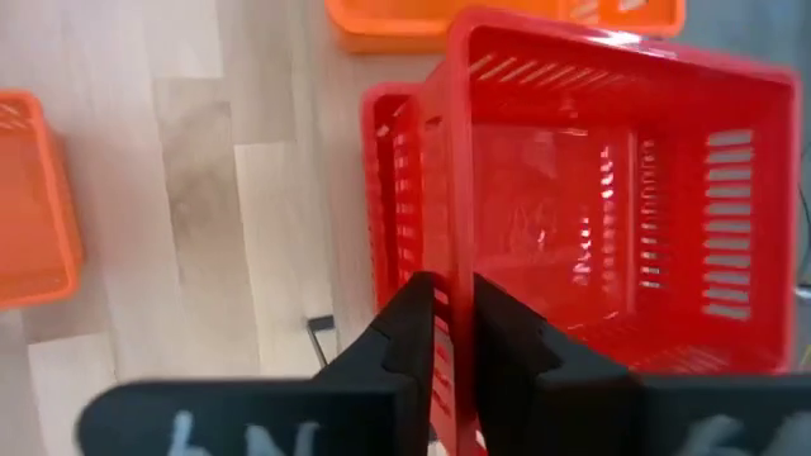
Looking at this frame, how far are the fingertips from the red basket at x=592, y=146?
0.133 m
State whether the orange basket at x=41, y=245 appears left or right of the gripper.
left
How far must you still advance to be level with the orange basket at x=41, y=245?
0.148 m
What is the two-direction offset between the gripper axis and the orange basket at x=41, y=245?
left by 0.248 m / down by 0.048 m
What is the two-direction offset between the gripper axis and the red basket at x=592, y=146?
right by 0.080 m / up by 0.023 m
